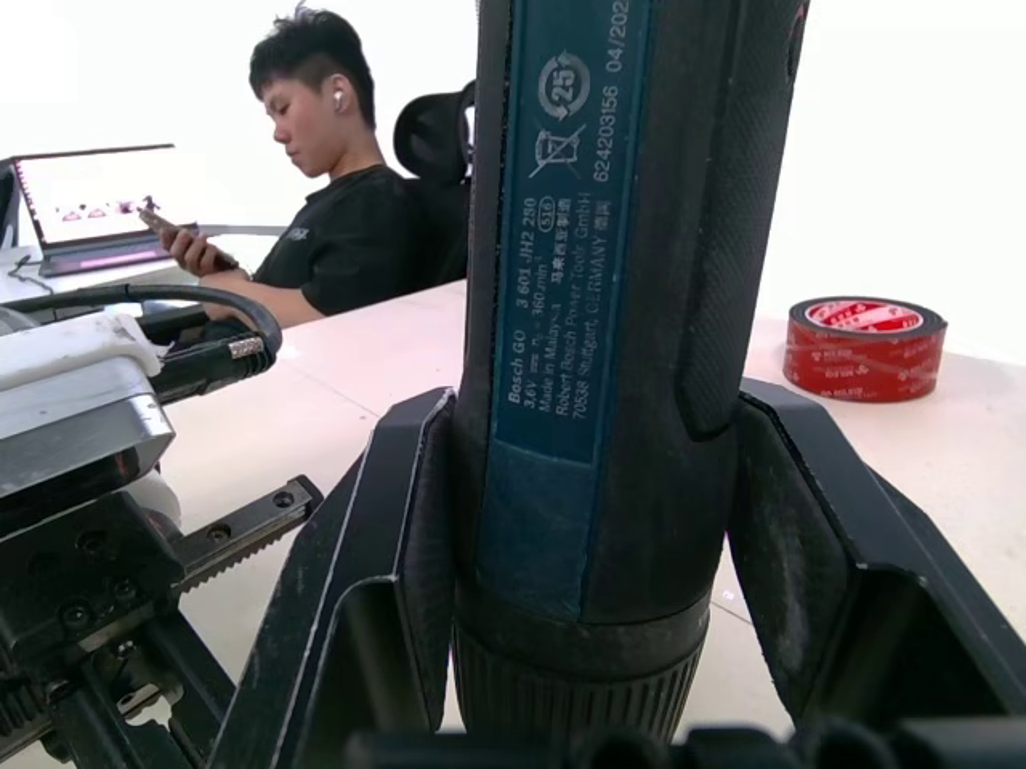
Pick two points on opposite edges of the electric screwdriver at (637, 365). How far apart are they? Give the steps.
Real size ≈ 3.2 cm
Edges: (466, 355), (741, 372)
Size in pixels = √((741 − 466)² + (372 − 355)²) = 276 px
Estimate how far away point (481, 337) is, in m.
0.07
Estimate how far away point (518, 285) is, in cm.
6.7
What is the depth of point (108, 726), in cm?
14.4
